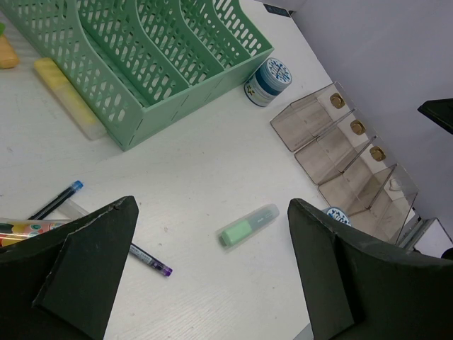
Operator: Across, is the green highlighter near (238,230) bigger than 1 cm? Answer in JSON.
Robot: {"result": true}
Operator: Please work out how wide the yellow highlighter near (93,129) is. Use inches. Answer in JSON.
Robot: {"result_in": 0.9}
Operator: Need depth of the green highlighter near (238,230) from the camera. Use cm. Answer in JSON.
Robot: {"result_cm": 38.2}
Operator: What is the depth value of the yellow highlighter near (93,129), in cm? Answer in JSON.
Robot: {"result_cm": 34.7}
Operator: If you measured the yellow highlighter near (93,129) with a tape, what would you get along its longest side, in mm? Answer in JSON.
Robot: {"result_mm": 117}
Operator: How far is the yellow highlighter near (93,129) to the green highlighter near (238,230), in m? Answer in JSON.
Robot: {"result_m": 0.230}
